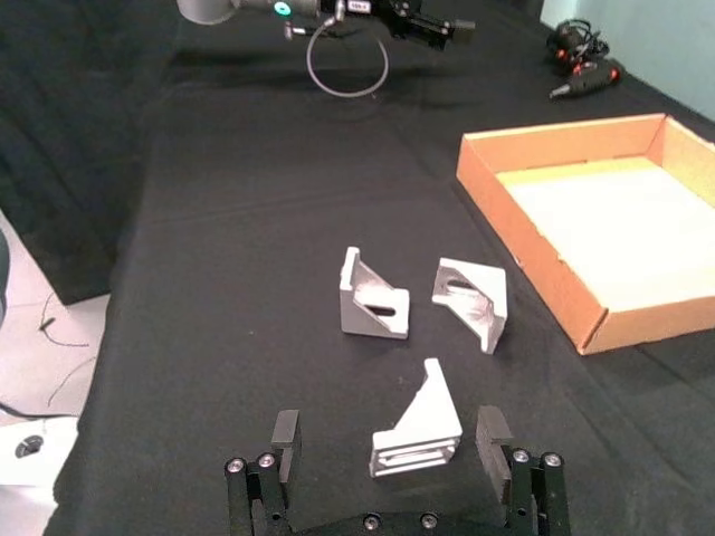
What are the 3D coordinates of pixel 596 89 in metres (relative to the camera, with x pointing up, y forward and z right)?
(0.219, 0.532, 0.292)

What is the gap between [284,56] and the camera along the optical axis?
597mm

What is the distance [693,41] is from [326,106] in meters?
0.713

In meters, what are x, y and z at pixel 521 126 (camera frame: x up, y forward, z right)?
(0.152, 0.466, 0.175)

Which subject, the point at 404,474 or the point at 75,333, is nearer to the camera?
the point at 404,474

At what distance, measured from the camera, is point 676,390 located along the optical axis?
242 mm

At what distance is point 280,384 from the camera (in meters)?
0.242

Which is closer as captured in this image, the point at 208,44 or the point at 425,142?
the point at 425,142

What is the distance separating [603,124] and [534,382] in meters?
0.272

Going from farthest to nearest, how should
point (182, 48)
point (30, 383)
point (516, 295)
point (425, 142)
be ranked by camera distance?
point (30, 383) → point (182, 48) → point (425, 142) → point (516, 295)

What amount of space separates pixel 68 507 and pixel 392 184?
0.306 m

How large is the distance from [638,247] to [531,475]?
0.884ft

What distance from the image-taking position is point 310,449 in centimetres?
21.7

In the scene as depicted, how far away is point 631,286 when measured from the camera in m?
0.301

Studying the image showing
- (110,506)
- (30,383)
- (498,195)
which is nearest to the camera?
(110,506)

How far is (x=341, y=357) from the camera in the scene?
0.255 m

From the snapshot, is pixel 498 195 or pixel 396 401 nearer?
pixel 396 401

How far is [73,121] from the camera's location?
0.918m

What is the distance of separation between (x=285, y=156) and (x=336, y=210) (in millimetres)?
96

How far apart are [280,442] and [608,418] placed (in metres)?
0.180

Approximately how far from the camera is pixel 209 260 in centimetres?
31.2

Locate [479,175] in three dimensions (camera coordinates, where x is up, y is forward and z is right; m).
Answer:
(0.073, 0.345, 0.096)

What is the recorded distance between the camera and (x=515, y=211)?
30.2 centimetres
